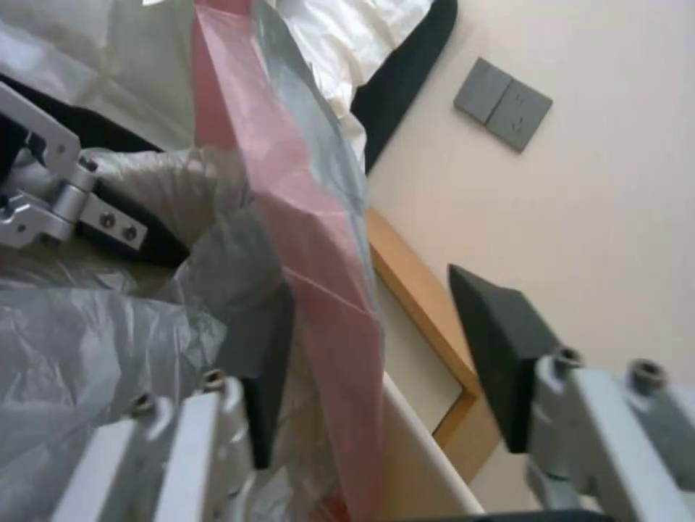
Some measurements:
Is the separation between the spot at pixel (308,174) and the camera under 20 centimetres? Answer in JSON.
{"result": true}
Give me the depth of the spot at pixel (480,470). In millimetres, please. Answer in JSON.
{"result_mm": 607}
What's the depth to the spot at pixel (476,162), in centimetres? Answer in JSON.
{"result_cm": 70.9}
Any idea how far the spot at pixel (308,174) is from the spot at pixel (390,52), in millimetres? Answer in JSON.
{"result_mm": 701}
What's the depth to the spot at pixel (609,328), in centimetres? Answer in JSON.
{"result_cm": 54.1}
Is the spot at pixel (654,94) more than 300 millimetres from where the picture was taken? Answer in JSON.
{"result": true}
